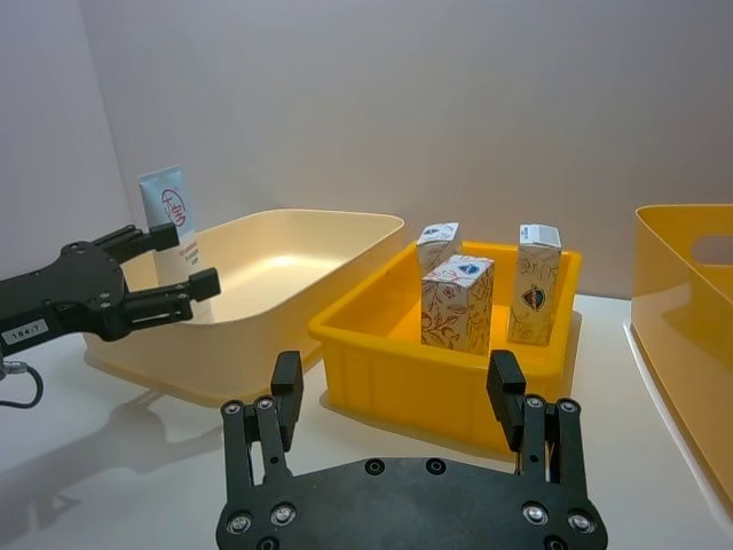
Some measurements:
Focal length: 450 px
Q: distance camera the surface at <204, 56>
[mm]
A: 664 millimetres or so.
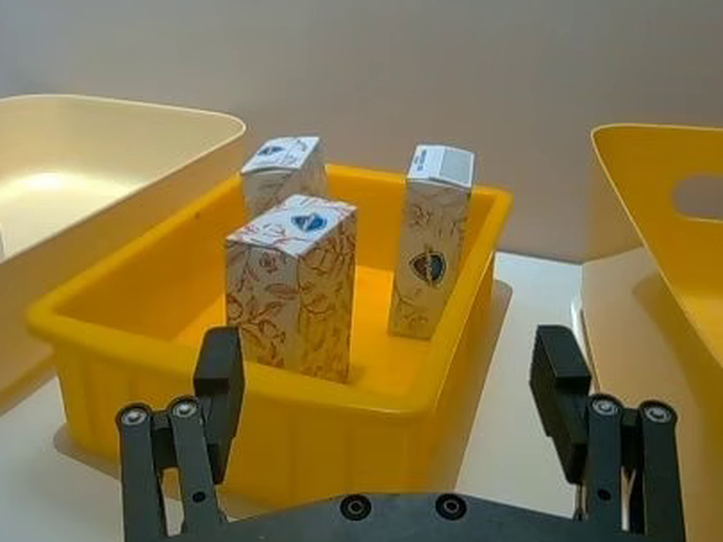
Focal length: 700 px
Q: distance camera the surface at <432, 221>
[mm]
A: 379 millimetres or so.
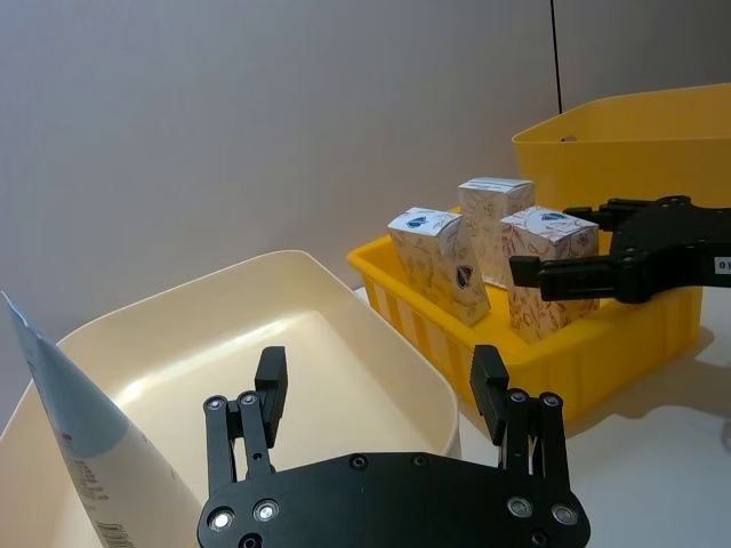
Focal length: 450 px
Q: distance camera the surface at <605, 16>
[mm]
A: 555 millimetres or so.
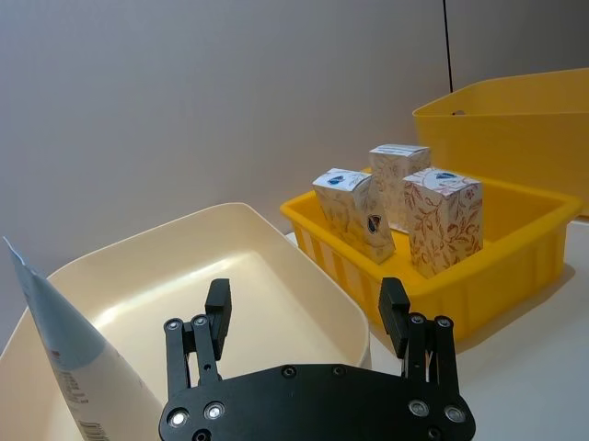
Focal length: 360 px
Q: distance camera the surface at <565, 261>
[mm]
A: 330 millimetres or so.
